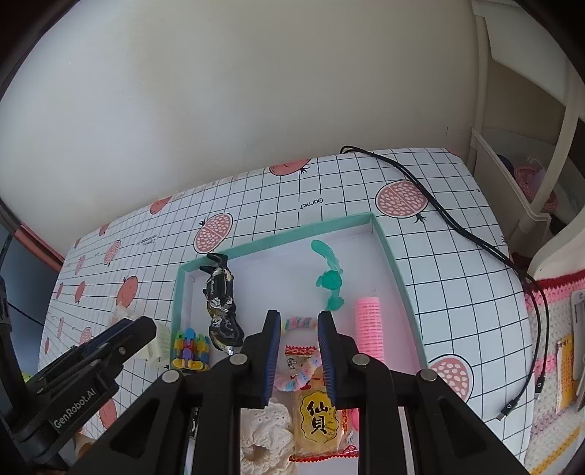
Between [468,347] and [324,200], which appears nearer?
[468,347]

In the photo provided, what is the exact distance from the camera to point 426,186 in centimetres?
24.7

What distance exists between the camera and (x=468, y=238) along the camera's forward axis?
0.645ft

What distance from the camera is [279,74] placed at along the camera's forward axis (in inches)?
10.77

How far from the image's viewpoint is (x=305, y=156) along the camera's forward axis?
41.0 centimetres

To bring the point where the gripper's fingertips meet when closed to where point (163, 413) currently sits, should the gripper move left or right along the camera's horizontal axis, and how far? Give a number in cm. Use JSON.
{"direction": "left", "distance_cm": 4.1}

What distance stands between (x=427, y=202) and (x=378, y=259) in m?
0.105

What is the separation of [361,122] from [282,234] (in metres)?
0.273

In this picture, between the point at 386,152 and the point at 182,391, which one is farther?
the point at 386,152

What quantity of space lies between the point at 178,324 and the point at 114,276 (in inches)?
10.91

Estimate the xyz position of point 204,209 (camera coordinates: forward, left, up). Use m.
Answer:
(0.346, 0.153, 0.080)

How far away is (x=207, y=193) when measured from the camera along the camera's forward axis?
1.199ft

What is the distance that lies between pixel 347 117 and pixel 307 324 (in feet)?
1.126

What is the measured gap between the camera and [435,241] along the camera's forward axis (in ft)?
0.682

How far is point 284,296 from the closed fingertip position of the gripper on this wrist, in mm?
95

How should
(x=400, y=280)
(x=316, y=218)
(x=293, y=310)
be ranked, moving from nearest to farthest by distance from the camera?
(x=400, y=280) < (x=293, y=310) < (x=316, y=218)

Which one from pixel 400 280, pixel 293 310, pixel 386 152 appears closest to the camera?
pixel 400 280

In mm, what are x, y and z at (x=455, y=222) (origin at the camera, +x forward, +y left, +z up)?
(205, -179, 40)

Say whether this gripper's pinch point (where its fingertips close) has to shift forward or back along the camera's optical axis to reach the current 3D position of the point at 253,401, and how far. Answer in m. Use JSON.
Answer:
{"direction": "back", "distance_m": 0.065}

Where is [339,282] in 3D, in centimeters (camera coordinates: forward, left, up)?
(17.1, -3.3, -1.9)

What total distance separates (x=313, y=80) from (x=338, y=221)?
258 mm

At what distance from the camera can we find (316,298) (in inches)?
8.39

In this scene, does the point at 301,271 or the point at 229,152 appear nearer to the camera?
the point at 301,271

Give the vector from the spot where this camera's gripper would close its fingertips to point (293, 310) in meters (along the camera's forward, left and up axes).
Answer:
(0.084, 0.005, -0.014)

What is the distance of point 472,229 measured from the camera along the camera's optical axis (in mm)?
199

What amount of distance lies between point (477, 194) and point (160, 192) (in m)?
0.665

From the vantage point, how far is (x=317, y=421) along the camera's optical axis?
133mm
